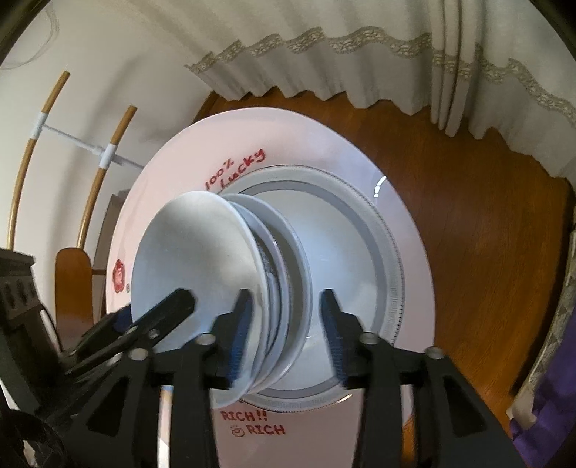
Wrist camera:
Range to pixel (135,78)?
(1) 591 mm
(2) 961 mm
2
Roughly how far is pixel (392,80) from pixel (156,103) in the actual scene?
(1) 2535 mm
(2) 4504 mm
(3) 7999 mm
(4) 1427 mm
4
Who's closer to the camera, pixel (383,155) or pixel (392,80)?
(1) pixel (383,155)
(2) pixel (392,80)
2
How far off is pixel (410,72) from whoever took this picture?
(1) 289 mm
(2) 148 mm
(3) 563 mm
3
